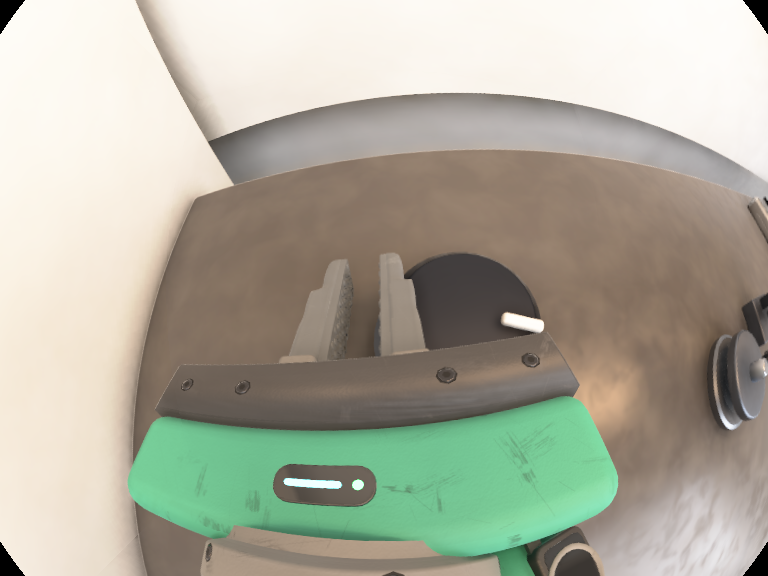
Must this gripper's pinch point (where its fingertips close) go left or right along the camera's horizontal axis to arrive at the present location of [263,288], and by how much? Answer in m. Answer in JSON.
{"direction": "left", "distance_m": 0.090}

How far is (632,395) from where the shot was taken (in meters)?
0.14

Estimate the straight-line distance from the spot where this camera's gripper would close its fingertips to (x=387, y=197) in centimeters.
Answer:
12.2

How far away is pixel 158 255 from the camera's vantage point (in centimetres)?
24.2

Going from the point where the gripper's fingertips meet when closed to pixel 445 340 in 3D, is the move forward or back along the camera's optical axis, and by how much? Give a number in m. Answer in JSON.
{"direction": "back", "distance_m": 0.026}

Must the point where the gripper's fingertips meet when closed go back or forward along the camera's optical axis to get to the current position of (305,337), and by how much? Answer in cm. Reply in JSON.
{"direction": "back", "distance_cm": 5.7}

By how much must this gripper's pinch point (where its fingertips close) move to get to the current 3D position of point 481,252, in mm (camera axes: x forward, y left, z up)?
(56, -87, 19)

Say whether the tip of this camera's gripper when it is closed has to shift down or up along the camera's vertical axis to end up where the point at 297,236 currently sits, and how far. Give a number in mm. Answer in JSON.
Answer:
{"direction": "up", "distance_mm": 37}

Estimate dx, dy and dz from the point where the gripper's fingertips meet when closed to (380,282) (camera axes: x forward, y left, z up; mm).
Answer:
(-30, -8, -6)

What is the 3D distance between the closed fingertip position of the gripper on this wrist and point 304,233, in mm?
113

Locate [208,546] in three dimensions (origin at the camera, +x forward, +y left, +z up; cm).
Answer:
(2.6, 3.0, -4.5)

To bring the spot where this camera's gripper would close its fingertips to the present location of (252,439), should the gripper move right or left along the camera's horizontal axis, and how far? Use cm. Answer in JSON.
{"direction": "left", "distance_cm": 1.8}

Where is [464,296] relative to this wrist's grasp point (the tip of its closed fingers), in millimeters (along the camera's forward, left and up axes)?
(-16, -50, -13)

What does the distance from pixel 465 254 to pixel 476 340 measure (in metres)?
0.05

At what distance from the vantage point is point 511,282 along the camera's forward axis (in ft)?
0.45

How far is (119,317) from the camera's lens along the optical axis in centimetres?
18.0

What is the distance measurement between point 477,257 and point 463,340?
4.8cm

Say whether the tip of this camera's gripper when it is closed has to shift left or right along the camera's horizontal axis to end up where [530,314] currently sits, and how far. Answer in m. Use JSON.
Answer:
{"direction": "right", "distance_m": 0.084}

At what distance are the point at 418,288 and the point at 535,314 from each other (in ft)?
0.21

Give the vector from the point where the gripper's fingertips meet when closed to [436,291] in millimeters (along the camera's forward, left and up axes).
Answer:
(-13, -36, -10)
